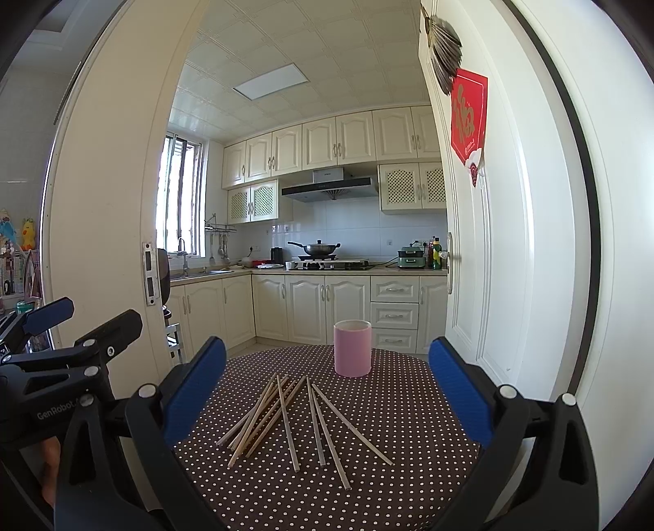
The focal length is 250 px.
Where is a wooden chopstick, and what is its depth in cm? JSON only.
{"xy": [319, 391], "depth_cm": 43.0}
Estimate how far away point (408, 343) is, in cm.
194.2
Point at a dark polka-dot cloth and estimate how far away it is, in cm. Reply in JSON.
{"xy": [398, 406], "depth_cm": 37.0}
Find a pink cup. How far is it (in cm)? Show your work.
Location: (352, 336)
Endpoints: (334, 348), (370, 348)
Span in the image = 370 − 334 = 36 px
Actual span ≈ 7.5 cm
Depth = focal length × actual span ÷ span in the image = 250 × 7.5 ÷ 36 = 52.1 cm
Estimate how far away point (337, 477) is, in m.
0.22
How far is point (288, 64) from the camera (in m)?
1.37
